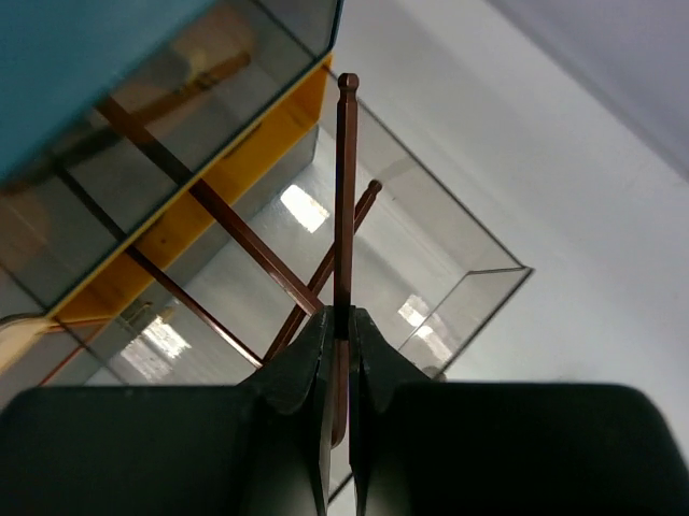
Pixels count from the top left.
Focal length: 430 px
> which one closer to camera, the spot at pixel [683, 302] or the spot at pixel [57, 168]?
The spot at pixel [57, 168].
> Depth estimate for the spot at pixel [28, 204], please. (Unit: cm)
10.2 cm.
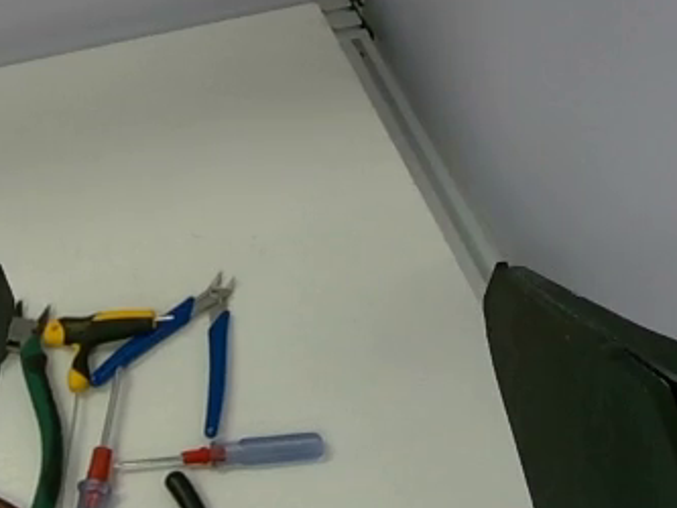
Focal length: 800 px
> which one closer to camera, the spot at pixel [114, 395] or the spot at pixel [157, 218]?
The spot at pixel [114, 395].
> Depth estimate for the spot at pixel [525, 155], please. (Unit: cm)
57.2 cm.
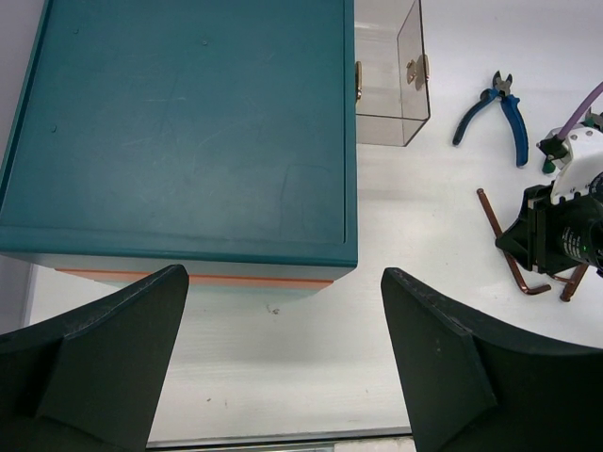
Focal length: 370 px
> which one closer to camera, the spot at pixel [151, 68] or the spot at pixel [73, 249]?
The spot at pixel [73, 249].
> Depth estimate for the spot at pixel [400, 84], please. (Unit: cm)
54.2 cm.
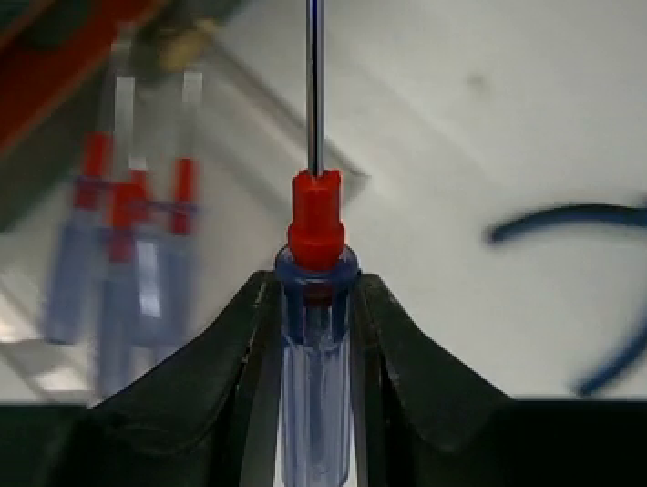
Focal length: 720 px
> which one closer to camera, the spot at pixel [13, 356] or the spot at pixel [161, 207]?
The spot at pixel [161, 207].
> Depth estimate for the spot at pixel [460, 207], please. (Unit: cm)
43.7 cm.
